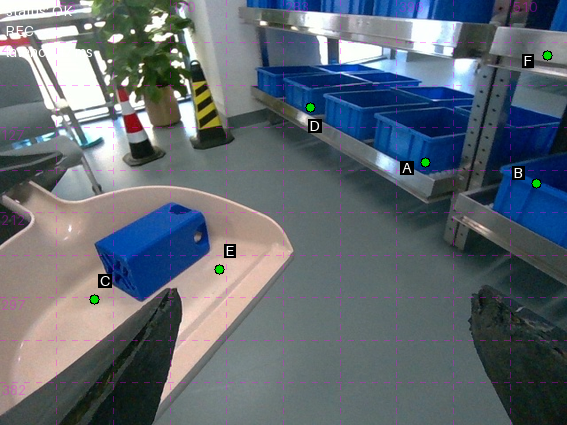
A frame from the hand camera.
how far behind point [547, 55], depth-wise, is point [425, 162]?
Around 51.4 cm, I think.
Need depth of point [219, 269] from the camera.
Somewhere near 31.7 cm.
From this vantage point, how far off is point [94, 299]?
Point [94, 299] sits about 29.3 cm away.
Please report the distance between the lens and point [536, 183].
Somewhere near 105.1 cm.
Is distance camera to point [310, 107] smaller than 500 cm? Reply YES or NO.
YES
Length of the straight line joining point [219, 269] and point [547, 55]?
Straight line: 104.9 cm.
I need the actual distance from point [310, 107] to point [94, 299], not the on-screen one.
My estimate is 198.3 cm.
